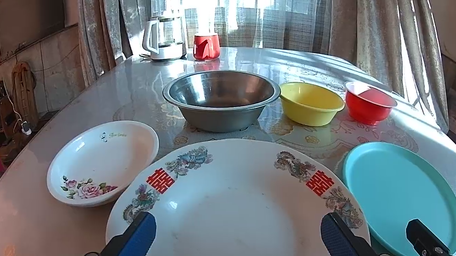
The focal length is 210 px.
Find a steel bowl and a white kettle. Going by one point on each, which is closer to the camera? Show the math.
Steel bowl: at (222, 101), depth: about 36.7 cm
White kettle: at (165, 41), depth: about 66.5 cm
Compare the depths: 36.7 < 66.5
Closer: steel bowl
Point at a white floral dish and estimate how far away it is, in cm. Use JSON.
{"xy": [101, 163], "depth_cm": 23.3}
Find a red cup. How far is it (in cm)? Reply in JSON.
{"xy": [206, 47], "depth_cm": 60.8}
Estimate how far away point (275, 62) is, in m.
0.657
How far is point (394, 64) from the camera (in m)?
0.800
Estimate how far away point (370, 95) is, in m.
0.377
